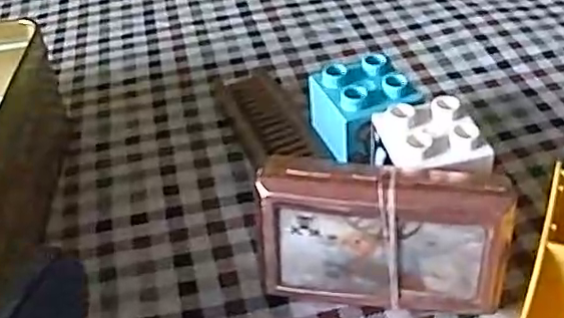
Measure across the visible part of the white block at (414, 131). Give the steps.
Real span ≈ 3.5 cm
Endpoints: (373, 131), (481, 133)
Span in pixels = √((481 − 373)² + (133 − 131)²) = 108 px
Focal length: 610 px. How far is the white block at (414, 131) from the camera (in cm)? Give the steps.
Depth = focal length × real span ÷ span in pixels = 610 × 3.5 ÷ 108 = 19.8 cm
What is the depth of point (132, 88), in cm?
28.8
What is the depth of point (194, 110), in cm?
27.3
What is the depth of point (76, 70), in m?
0.30
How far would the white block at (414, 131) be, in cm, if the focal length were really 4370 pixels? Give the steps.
Depth = focal length × real span ÷ span in pixels = 4370 × 3.5 ÷ 108 = 141.6 cm
